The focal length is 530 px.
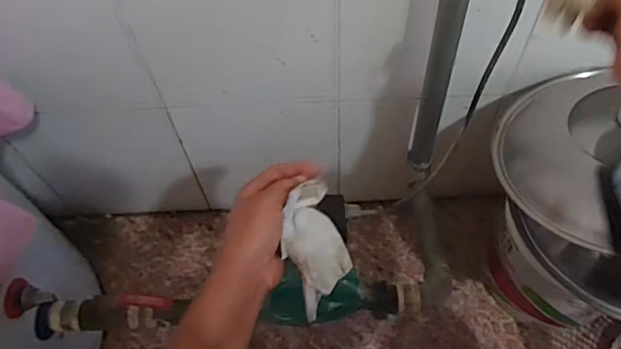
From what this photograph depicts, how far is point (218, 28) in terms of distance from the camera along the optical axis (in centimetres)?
69.2

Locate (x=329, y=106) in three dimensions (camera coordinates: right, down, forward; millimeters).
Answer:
(32, -103, 795)

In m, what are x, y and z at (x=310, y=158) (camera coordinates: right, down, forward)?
(0.002, -0.027, 0.880)

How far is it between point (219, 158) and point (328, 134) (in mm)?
188

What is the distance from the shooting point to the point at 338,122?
0.825 m

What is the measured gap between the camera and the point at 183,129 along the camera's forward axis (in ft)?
2.753

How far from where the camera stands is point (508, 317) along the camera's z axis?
917mm

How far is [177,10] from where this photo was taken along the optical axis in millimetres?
660

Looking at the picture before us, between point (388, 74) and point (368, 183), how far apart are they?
12.97 inches

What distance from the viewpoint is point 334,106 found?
2.603 feet

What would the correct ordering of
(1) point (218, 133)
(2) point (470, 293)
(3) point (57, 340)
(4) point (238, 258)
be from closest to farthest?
(4) point (238, 258) → (3) point (57, 340) → (1) point (218, 133) → (2) point (470, 293)

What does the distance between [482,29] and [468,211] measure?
1.342 feet

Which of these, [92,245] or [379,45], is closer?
[379,45]

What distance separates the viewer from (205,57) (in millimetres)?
734

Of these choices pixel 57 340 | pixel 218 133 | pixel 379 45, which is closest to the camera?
pixel 379 45

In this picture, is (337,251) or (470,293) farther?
(470,293)

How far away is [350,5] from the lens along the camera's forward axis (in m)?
0.612

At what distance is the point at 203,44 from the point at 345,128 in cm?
25.1

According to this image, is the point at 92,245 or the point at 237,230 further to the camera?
the point at 92,245

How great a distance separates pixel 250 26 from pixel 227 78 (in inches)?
4.39

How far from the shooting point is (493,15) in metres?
0.630

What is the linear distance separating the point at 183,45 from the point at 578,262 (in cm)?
58.5

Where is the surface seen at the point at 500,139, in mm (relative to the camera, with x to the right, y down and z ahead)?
(247, -46, 665)
